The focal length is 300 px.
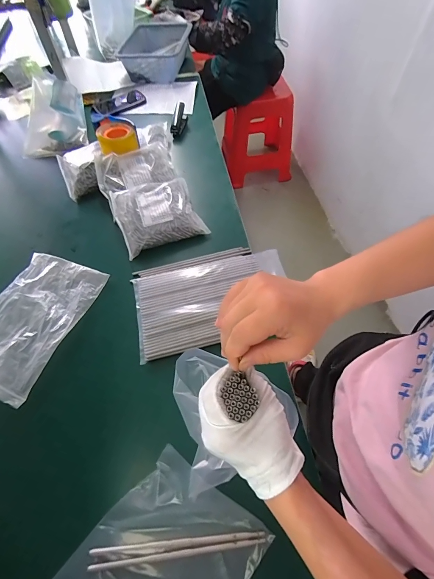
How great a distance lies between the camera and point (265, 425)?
0.894ft

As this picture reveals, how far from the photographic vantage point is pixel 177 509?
0.419 m

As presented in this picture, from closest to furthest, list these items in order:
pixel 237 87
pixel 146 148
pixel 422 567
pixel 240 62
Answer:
pixel 422 567
pixel 146 148
pixel 240 62
pixel 237 87

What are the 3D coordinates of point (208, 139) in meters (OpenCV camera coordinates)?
(-0.025, -0.446, 0.884)

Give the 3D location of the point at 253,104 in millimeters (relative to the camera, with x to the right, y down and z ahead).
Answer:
(182, -933, 1497)

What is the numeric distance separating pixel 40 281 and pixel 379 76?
4.444 ft

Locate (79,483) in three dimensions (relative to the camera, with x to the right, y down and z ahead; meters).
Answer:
(-0.251, 0.354, 0.544)

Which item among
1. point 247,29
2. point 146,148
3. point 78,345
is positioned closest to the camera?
point 78,345

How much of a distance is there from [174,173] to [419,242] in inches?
25.03

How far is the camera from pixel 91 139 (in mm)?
886

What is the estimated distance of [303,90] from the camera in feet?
4.733

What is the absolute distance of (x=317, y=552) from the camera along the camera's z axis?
0.826 ft

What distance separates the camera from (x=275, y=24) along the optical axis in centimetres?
118.7

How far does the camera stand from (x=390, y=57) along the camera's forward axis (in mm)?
1022

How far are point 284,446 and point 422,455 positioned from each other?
108 mm

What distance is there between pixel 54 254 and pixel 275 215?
1.436 metres

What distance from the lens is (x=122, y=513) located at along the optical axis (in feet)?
1.424

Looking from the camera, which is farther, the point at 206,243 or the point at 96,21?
the point at 96,21

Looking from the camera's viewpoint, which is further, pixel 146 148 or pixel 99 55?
pixel 99 55

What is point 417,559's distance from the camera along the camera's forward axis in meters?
0.272

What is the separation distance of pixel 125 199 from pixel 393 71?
1.093 meters

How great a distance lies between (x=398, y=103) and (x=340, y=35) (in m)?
0.348

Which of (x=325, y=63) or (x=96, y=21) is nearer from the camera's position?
(x=96, y=21)
